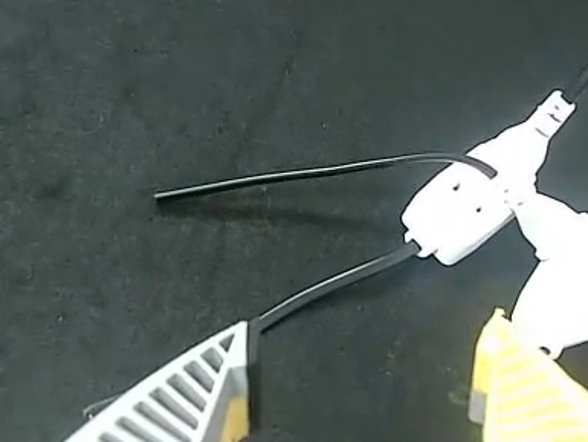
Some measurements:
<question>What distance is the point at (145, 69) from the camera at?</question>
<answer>around 27.9 cm</answer>
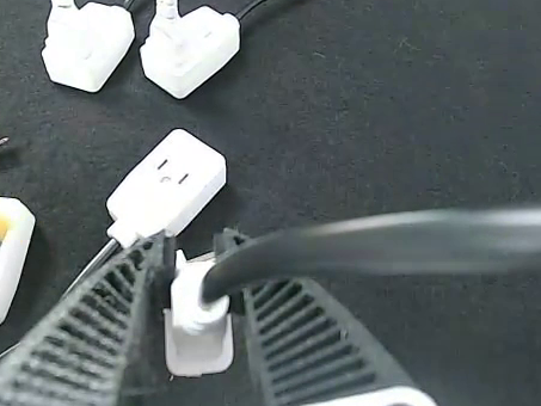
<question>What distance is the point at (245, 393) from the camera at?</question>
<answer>around 20.2 cm</answer>
